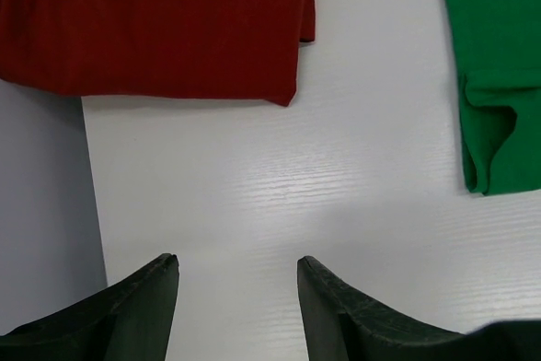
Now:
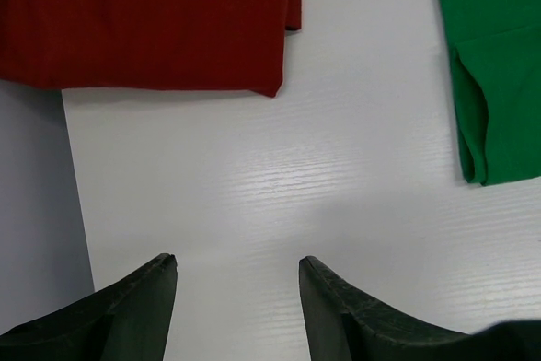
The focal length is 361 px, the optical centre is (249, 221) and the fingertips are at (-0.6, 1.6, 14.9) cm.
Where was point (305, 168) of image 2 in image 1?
[317, 176]
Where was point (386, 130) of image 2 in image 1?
[396, 140]
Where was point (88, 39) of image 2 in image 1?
[110, 49]
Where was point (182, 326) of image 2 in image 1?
[189, 326]
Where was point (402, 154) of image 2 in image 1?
[410, 163]
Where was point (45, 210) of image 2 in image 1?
[63, 210]
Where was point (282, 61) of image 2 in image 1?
[295, 72]
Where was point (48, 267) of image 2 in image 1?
[65, 265]
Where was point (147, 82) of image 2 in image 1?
[166, 90]
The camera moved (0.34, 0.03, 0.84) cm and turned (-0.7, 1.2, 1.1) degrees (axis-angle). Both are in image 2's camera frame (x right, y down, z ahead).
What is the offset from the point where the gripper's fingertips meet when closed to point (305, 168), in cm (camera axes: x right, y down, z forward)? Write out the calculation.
Same point in image 1: (317, 176)
Lens distortion: small
Without the rotation = (317, 176) rotated by (0.7, -1.2, -1.1) degrees = (308, 170)
Shift in x = 308 − 305 = 3 px, too small to triangulate
Estimated depth ≈ 28.5 cm
Right of the camera = (x − centre x) × depth ÷ focal length = (305 − 249) × 28.5 ÷ 361 = 4.4 cm
Down from the camera = (y − centre y) × depth ÷ focal length = (168 − 221) × 28.5 ÷ 361 = -4.2 cm
From the fingertips = (right, down, depth) − fingertips = (4.4, -4.2, 28.5) − (-0.6, 1.6, 14.9) = (5.0, -5.8, 13.6) cm
If I closed now, would that point be between the fingertips? no
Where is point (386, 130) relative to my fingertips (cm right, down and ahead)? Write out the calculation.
Same point in image 1: (396, 140)
Lens distortion: small
Without the rotation = (396, 140) rotated by (0.7, -1.2, -1.1) degrees = (386, 133)
Shift in y = 133 − 130 = 3 px, too small to triangulate
Estimated depth ≈ 27.1 cm
Right of the camera = (x − centre x) × depth ÷ focal length = (386 − 249) × 27.1 ÷ 361 = 10.3 cm
Down from the camera = (y − centre y) × depth ÷ focal length = (130 − 221) × 27.1 ÷ 361 = -6.8 cm
From the fingertips = (right, down, depth) − fingertips = (10.3, -6.8, 27.1) − (-0.6, 1.6, 14.9) = (10.9, -8.4, 12.2) cm
If I closed now, would that point be between the fingertips? no
